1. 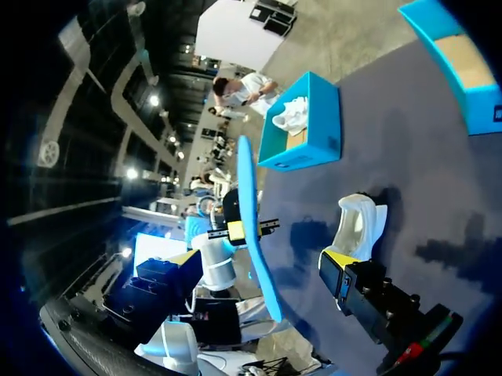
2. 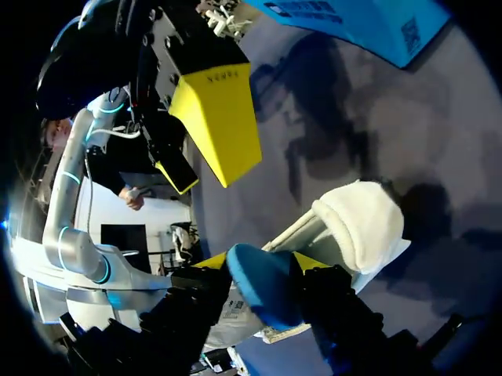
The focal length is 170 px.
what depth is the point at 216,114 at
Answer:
Around 0.04 m
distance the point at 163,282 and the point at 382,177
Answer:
Around 0.87 m
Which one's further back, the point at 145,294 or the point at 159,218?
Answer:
The point at 159,218
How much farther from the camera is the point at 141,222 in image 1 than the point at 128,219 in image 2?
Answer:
3.15 m
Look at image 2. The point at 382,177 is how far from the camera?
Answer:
Around 0.14 m
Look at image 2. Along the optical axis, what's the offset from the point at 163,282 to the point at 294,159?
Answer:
Around -0.36 m
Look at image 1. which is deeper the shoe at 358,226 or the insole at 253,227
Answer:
The shoe
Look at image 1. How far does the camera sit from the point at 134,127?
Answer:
Around 4.46 m
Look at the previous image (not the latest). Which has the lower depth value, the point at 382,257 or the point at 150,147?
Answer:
The point at 382,257
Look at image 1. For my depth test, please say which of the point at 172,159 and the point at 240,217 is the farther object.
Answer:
The point at 172,159
